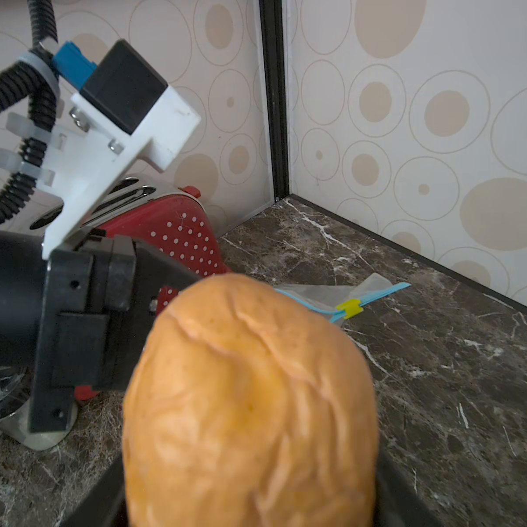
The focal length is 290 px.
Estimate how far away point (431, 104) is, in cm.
42.6
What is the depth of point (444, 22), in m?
0.371
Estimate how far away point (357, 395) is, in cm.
6.6
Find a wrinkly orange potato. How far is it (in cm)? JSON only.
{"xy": [250, 412], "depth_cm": 5.8}
